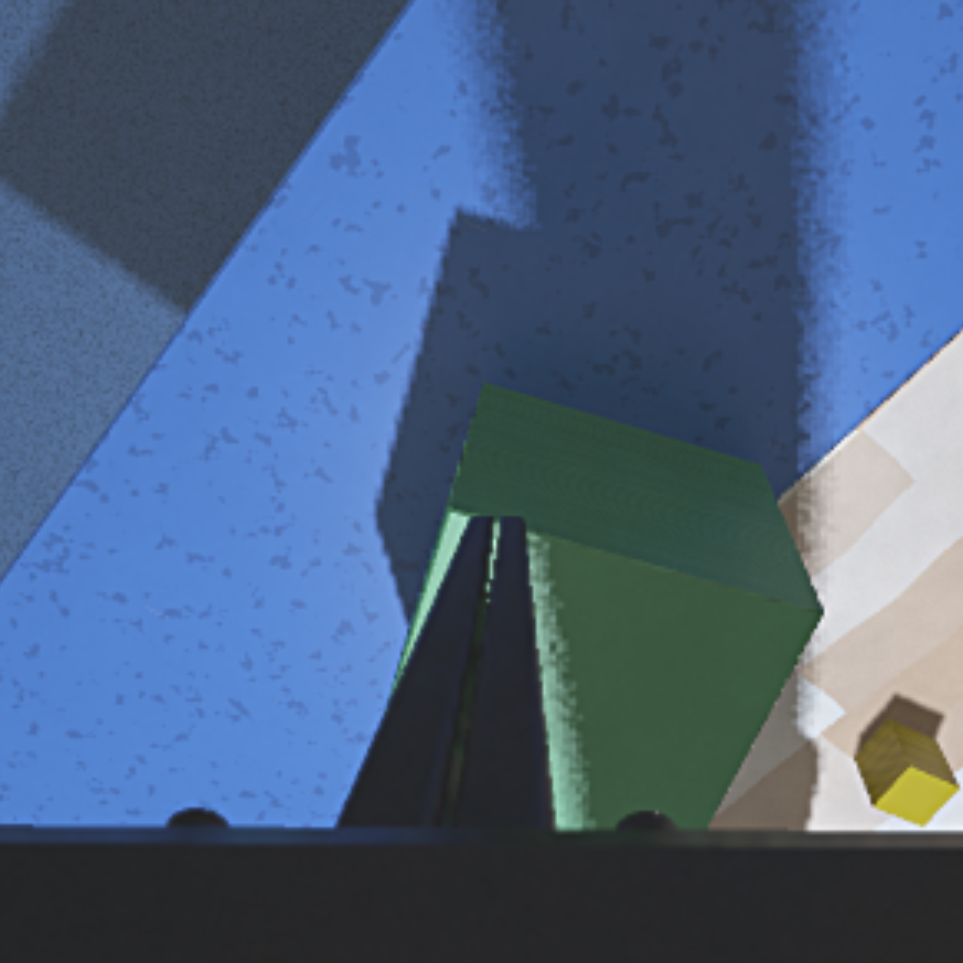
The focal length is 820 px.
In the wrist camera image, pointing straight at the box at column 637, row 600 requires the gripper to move down.
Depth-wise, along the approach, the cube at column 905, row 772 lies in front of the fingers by 13.1cm.
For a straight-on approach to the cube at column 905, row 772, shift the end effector 15.3cm to the right and 21.9cm down.
